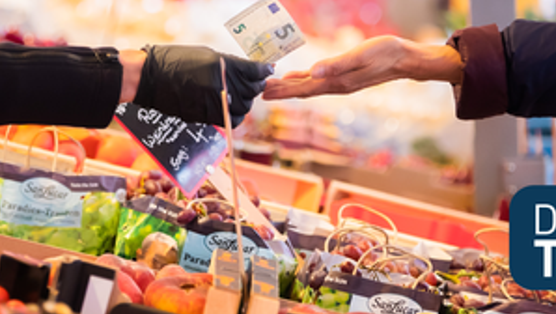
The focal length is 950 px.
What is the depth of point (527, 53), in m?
0.997
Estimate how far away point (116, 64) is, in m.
0.875
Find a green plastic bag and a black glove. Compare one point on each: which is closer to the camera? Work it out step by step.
Green plastic bag: pixel (38, 204), depth ≈ 107.8 cm
Black glove: pixel (198, 83), depth ≈ 87.3 cm
Comparison: 87.3 < 107.8
Closer to the camera: black glove
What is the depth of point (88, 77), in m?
0.866
